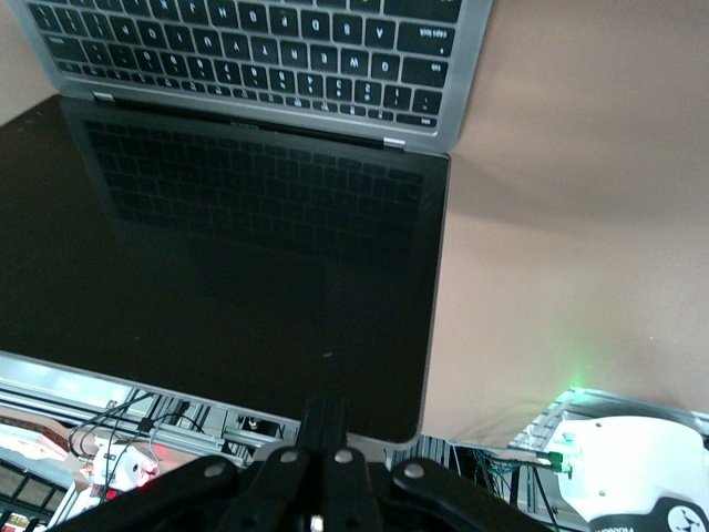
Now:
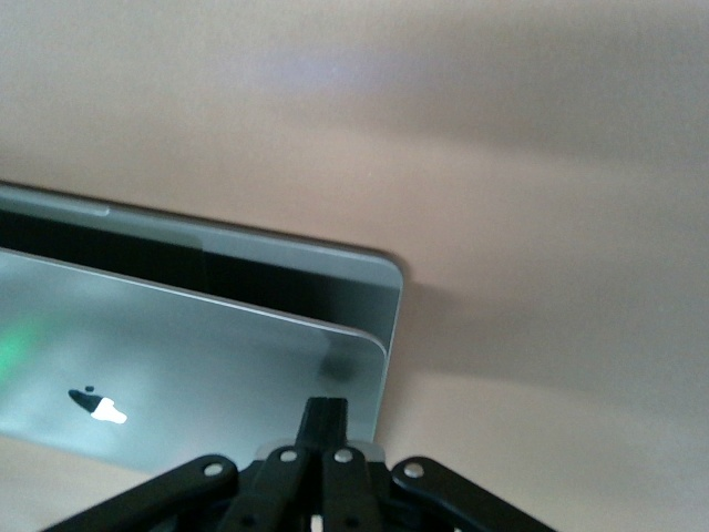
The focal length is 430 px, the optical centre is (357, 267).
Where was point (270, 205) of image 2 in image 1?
out of view
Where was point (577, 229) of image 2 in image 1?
out of view
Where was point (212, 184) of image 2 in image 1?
out of view
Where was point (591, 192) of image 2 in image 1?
out of view
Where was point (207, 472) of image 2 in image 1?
on the gripper
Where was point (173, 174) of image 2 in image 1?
out of view
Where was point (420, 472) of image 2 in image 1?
on the gripper
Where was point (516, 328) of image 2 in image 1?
out of view
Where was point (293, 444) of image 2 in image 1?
on the gripper
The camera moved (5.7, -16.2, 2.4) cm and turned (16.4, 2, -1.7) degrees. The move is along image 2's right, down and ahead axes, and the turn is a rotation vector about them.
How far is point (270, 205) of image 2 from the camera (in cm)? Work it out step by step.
Match in image 1: out of view, so can't triangulate
Depth by eye ≈ 17.2 cm
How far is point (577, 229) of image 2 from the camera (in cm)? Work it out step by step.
Match in image 1: out of view, so can't triangulate
Depth by eye ≈ 15.3 cm
